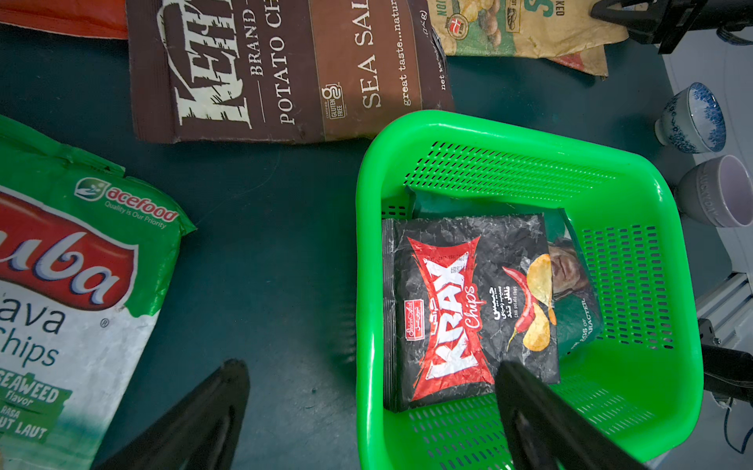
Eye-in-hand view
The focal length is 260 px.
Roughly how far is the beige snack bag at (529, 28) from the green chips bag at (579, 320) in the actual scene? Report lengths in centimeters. 34.9 cm
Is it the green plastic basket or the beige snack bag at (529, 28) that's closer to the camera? the green plastic basket
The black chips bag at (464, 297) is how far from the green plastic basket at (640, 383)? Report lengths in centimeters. 23.2 cm
